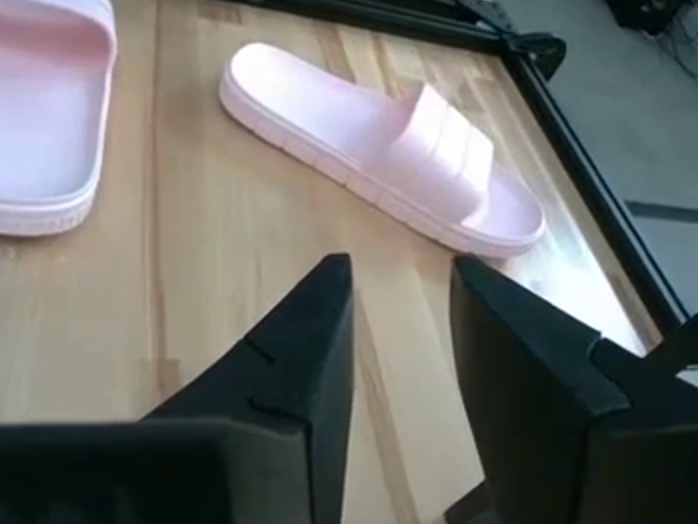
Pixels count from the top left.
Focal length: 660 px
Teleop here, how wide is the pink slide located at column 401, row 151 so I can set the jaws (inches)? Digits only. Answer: 3.4
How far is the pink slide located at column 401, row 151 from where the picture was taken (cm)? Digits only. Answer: 42.2
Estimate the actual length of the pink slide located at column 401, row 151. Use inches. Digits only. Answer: 10.0
